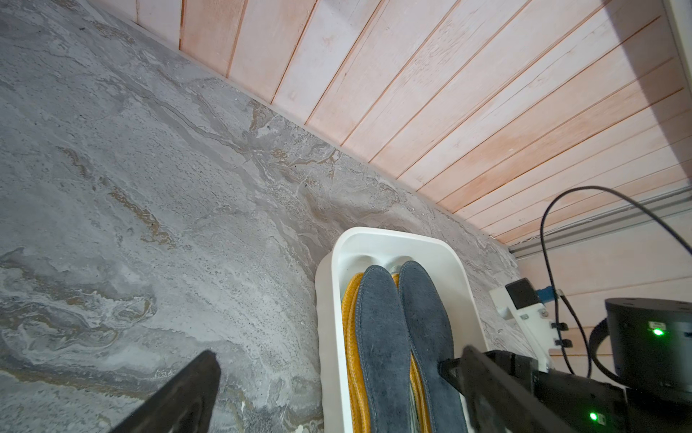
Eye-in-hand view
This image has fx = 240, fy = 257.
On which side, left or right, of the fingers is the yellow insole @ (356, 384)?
Right.
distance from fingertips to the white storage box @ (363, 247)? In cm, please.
Roughly 23 cm.
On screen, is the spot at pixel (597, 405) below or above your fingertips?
Below.
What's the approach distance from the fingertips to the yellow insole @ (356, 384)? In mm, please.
About 87 mm.
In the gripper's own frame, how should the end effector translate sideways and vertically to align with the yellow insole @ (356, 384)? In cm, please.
Right 2 cm, down 16 cm.
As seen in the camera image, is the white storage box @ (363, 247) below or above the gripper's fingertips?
Above.
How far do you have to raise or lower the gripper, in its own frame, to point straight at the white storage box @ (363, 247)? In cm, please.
Down 9 cm.
